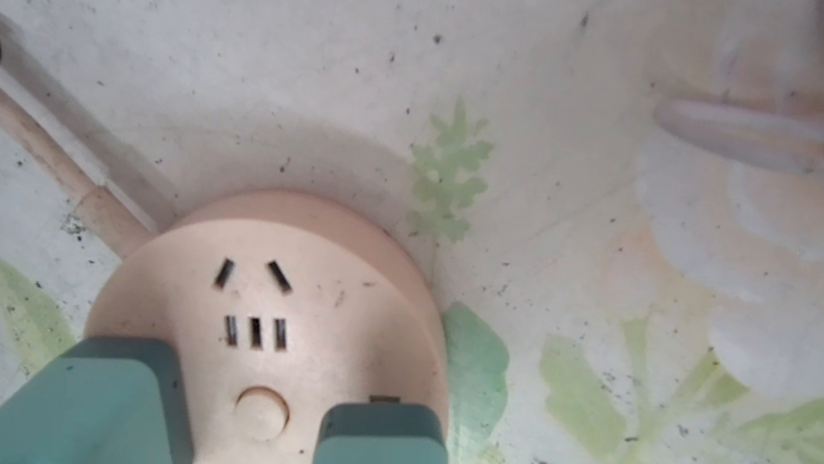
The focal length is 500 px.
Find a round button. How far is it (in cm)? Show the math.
Location: (262, 414)
Opposite edges: (234, 405), (287, 423)
Size in the image = √((287 - 234)² + (423 - 405)²) = 56 px
Actual size ≈ 1.4 cm
Depth = focal length × actual size / size in the image = 500 × 1.4 / 56 = 12.5 cm
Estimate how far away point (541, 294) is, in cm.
14.6
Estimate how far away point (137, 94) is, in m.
0.134
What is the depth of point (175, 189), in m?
0.143
